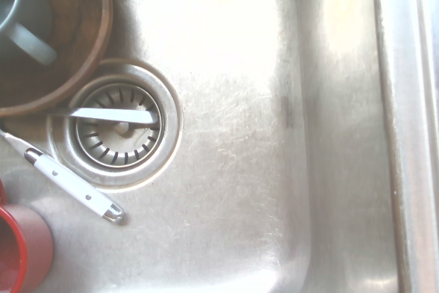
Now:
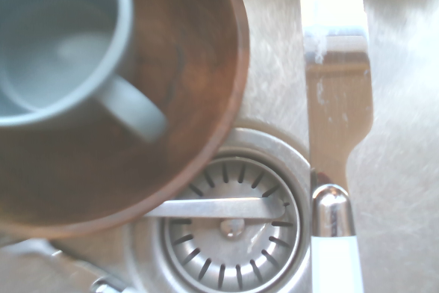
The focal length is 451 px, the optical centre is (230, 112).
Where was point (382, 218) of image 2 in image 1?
[207, 122]
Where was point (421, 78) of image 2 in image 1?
[240, 34]
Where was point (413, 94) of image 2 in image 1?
[234, 44]
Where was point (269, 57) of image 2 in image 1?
[142, 16]
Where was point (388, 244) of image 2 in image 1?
[209, 138]
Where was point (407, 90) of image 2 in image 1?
[230, 41]
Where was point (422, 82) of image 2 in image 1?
[240, 36]
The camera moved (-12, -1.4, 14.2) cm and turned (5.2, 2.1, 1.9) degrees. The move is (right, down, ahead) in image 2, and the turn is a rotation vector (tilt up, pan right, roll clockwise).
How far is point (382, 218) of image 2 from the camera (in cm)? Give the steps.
Match in image 1: (207, 122)
Lens distortion: small
Corrected for the turn = (207, 122) rotated by (-5.2, -2.1, -1.9) degrees = (191, 164)
Shift in x = 191 - 382 = -191 px
Pixels from centre = 191 - 230 = -39 px
Depth = (focal length * move right - pixels from centre * move ahead) / shift = (451 * (-12) - (-39) * 14.2) / (-191) = (-5412 - (-553.8)) / (-191) = -4858.2 / (-191) = 25.4 cm
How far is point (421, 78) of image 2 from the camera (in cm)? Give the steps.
Match in image 1: (240, 34)
Lens distortion: small
Corrected for the turn = (240, 34) rotated by (-5.2, -2.1, -1.9) degrees = (222, 76)
Shift in x = 222 - 421 = -199 px
Pixels from centre = 222 - 230 = -8 px
Depth = (focal length * move right - pixels from centre * move ahead) / shift = (451 * (-12) - (-8) * 14.2) / (-199) = (-5412 - (-113.6)) / (-199) = -5298.4 / (-199) = 26.6 cm
